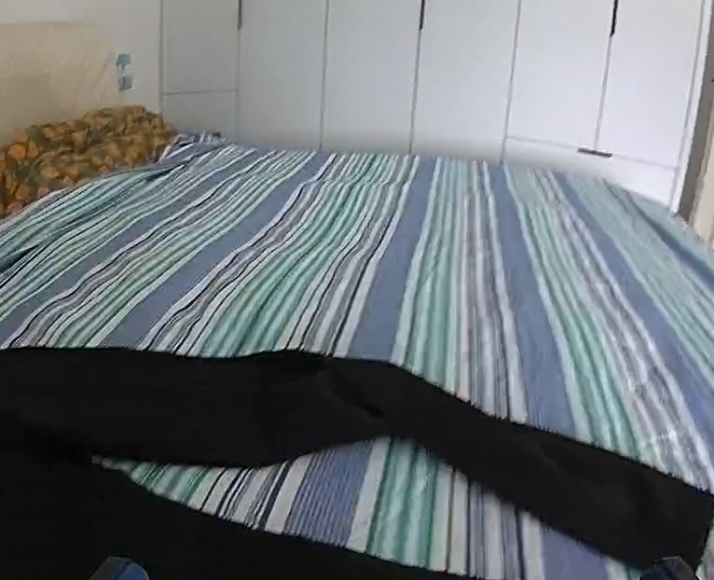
Measured in 3D, the distance from point (153,15) to point (405,305) is two hundred twenty-two centimetres.
Measured in 3D, the distance from point (171,86) to point (357,333) is two hundred twenty-one centimetres.
Measured in 3D, the distance from point (512,172) to point (591,150) is eighty-four centimetres.
Point (591,150) is at a depth of two hundred twenty-six centimetres.
Along the optical axis, point (616,75) is offset behind point (512,172) by forty-six centimetres.
Measured from the camera, the closer of point (357,333) and point (153,15) is point (357,333).
Point (405,305) sits seventy-six centimetres from the camera.
From the viewpoint of this photo, point (171,86) is two hundred forty-six centimetres away.
